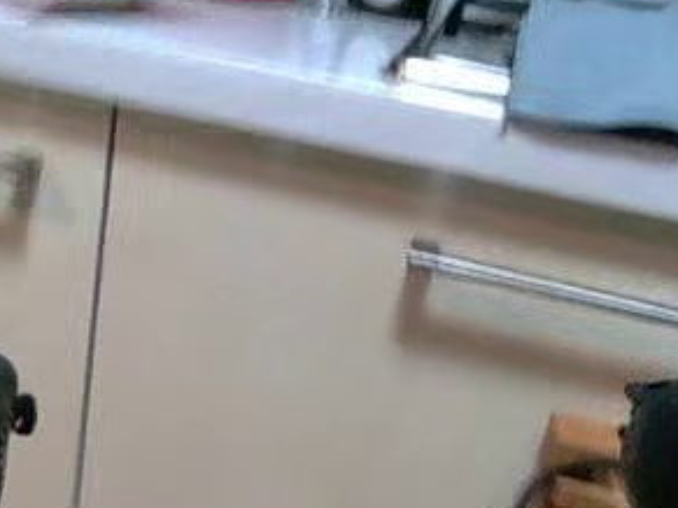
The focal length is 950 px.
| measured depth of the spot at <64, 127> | 0.543 m |
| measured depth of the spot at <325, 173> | 0.525 m |
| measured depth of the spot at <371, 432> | 0.567 m |
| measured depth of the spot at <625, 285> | 0.515 m |
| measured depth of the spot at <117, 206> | 0.554 m |
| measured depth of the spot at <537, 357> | 0.535 m |
